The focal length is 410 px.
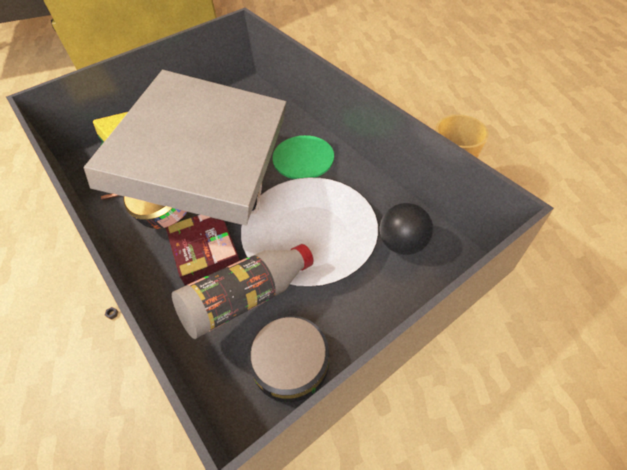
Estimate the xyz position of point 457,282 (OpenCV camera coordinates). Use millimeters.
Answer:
(131, 43, 375)

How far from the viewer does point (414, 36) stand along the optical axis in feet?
2.85

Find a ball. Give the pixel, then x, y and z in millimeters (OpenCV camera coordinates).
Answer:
(406, 229), at (110, -7, 487)

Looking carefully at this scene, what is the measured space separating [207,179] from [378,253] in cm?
23.5

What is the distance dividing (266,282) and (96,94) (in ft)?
1.48

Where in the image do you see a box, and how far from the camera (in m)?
(191, 148), 0.487 m

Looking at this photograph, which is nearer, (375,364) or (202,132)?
(375,364)

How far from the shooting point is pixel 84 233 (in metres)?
0.42

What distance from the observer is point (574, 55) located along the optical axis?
2.641 ft

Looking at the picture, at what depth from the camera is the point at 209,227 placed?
537 millimetres

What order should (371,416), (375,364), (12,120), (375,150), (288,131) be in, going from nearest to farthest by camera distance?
(375,364) → (371,416) → (375,150) → (288,131) → (12,120)

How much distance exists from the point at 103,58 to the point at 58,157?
24.5cm

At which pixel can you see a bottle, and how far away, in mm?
[238, 288], 420 mm

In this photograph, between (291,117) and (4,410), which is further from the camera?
(291,117)

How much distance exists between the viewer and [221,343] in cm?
47.1

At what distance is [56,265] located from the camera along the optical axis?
0.55m

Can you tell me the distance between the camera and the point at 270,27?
673mm

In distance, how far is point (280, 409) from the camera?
426mm

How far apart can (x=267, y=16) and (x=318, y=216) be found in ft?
2.02

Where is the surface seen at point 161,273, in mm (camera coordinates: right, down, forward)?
(-197, 50, 531)

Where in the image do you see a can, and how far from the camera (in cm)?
(289, 359), 42.1 cm
